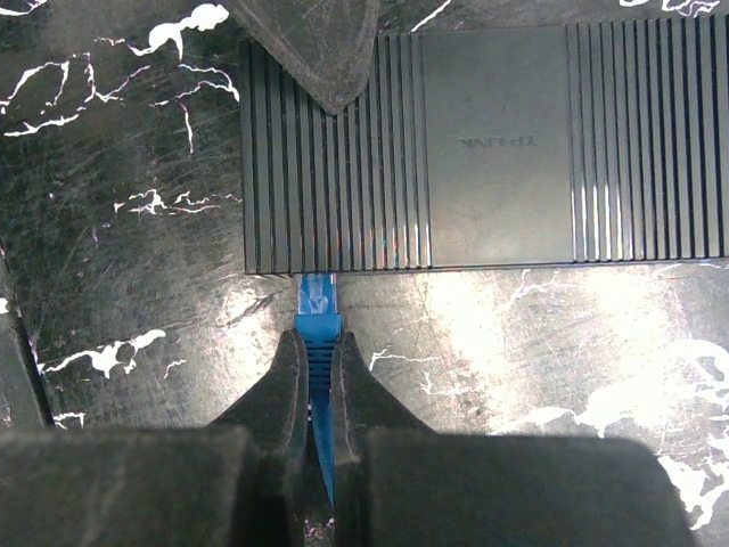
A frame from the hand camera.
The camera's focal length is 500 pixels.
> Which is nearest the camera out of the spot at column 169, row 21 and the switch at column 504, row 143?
The switch at column 504, row 143
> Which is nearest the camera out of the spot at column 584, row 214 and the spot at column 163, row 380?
The spot at column 584, row 214
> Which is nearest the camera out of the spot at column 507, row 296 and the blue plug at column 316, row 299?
The blue plug at column 316, row 299
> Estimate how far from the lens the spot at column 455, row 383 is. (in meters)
0.161 m
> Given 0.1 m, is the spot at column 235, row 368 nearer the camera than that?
No
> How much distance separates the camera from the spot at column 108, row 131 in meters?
0.158 m
